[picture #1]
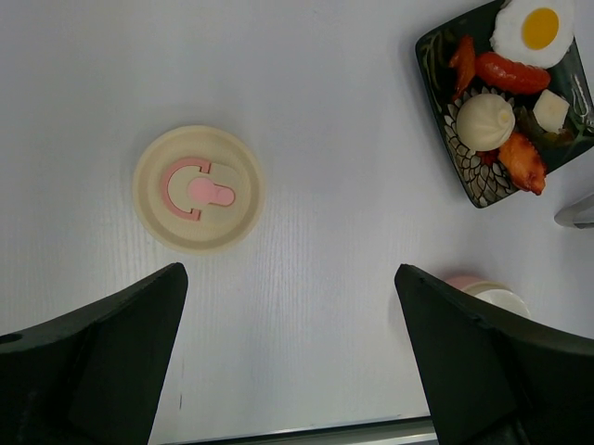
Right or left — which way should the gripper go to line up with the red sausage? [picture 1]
right
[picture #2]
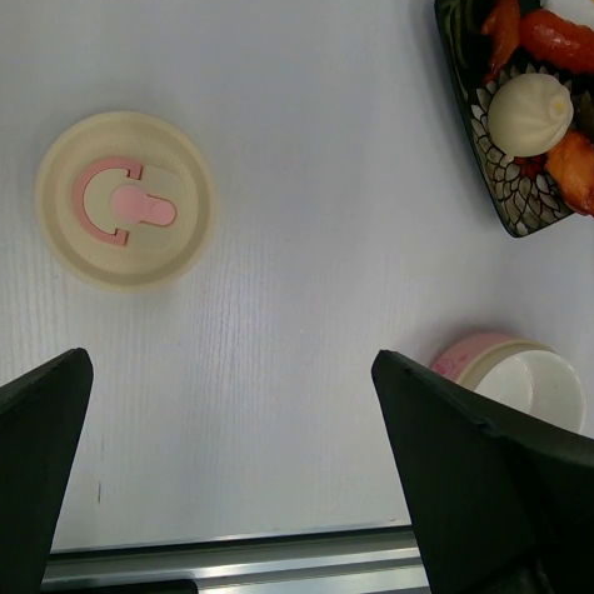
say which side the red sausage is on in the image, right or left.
right
